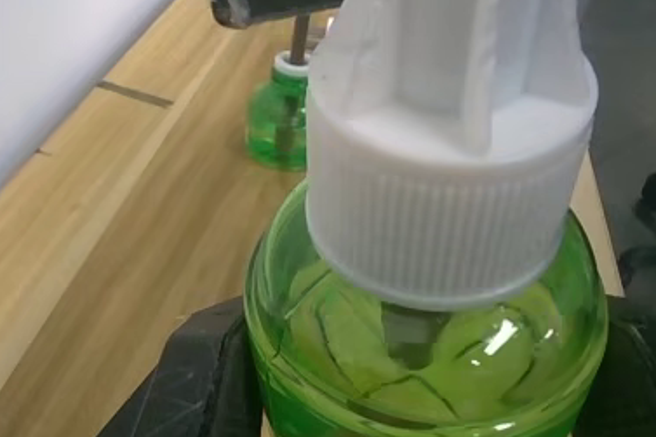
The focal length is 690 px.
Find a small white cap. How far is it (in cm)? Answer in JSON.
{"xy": [451, 98], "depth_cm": 5.5}
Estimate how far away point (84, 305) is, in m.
0.277
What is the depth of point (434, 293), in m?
0.062
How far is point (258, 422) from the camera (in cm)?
8.4
